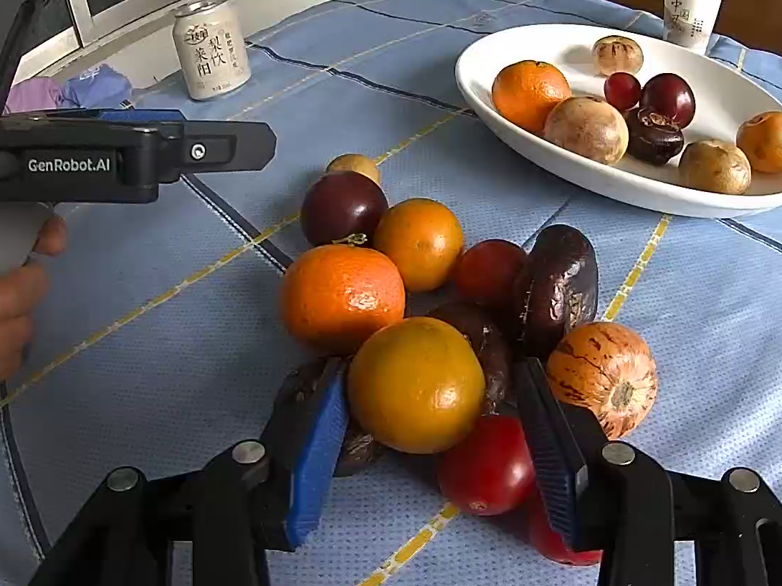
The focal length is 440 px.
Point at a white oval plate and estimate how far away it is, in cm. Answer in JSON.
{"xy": [649, 200], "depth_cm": 18.9}
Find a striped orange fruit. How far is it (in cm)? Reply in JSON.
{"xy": [606, 379], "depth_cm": 12.1}
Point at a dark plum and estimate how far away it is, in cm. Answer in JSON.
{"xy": [344, 207], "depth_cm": 18.6}
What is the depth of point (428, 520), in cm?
12.0
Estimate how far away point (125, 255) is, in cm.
21.1
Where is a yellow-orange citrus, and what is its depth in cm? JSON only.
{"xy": [416, 386], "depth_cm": 10.3}
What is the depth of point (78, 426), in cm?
13.0
